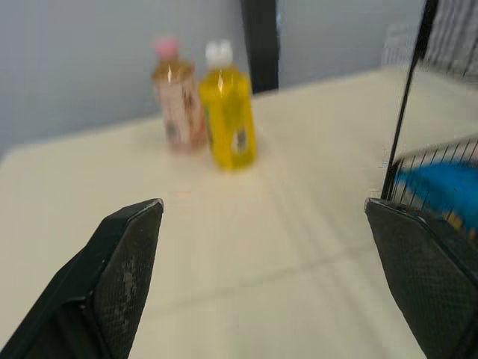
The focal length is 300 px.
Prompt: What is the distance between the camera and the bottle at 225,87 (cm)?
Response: About 32.5 centimeters.

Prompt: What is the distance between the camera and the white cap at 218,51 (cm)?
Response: About 31.3 centimeters.

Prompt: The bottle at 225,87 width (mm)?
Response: I'd put it at 53 millimeters.

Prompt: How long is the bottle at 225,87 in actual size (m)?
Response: Probably 0.150 meters.

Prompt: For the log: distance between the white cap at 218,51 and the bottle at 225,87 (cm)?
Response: Close to 3.7 centimeters.

